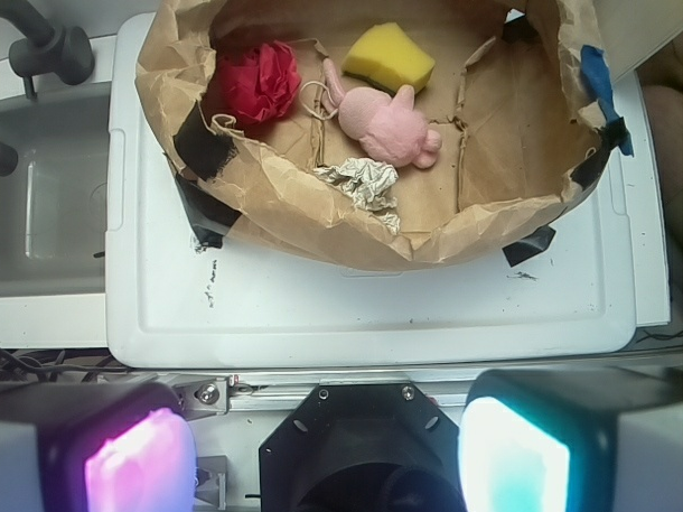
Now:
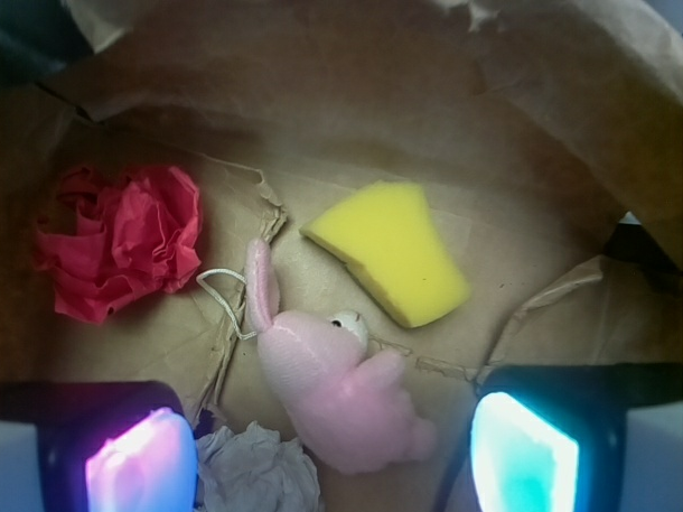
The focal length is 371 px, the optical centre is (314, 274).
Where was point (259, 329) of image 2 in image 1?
[339, 101]
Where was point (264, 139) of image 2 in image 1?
[306, 32]
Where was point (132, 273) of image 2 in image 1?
[268, 95]
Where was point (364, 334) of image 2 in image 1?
[389, 96]
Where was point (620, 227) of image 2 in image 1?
[506, 25]
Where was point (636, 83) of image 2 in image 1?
out of view
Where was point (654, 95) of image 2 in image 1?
out of view
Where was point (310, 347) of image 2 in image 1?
[367, 96]
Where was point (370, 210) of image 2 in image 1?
[374, 38]
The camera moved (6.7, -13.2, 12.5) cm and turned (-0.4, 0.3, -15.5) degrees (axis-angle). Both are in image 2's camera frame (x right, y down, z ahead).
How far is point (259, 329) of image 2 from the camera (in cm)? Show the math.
Same point in image 1: (339, 101)
Lens distortion: small
Without the rotation = (339, 101) rotated by (0.4, -0.3, 15.5) degrees = (383, 111)
Shift in y = 111 − 329 = -218 px
Pixels from centre = 111 − 274 = -163 px
Depth = (focal length × move down − pixels from centre × move ahead) / shift = (371 × (-13.2) − (-163) × 12.5) / (-218) = (-4897.2 − (-2037.5)) / (-218) = -2859.7 / (-218) = 13.1 cm
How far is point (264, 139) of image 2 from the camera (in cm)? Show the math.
Same point in image 1: (306, 32)
Lens distortion: too large to triangulate
Depth by eye ≈ 16.3 cm
